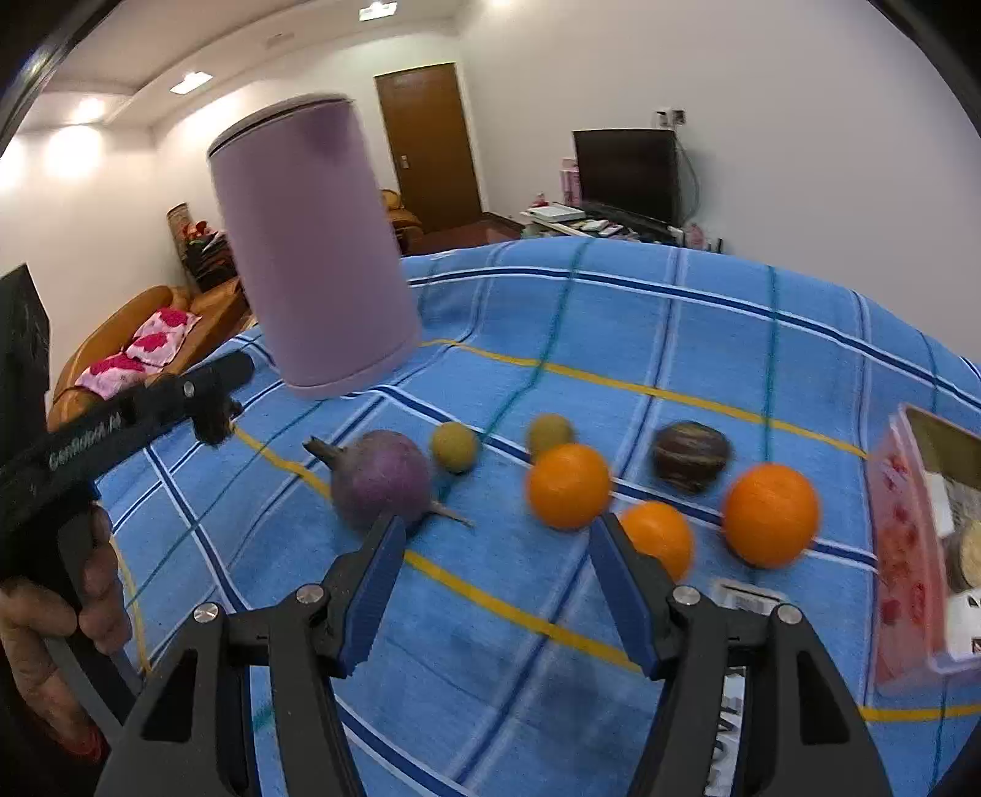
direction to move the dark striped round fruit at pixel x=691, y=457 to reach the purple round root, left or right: left
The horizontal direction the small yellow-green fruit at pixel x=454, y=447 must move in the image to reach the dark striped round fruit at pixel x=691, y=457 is right.
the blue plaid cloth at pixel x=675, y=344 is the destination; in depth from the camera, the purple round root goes farther
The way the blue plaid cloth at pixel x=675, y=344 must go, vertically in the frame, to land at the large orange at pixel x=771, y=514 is down.
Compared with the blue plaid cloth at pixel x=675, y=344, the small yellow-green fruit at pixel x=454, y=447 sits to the left in the photo.
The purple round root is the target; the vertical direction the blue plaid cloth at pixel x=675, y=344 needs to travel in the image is down.
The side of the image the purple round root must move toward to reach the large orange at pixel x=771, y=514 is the right.
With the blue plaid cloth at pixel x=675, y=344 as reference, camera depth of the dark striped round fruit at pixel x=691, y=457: closer.
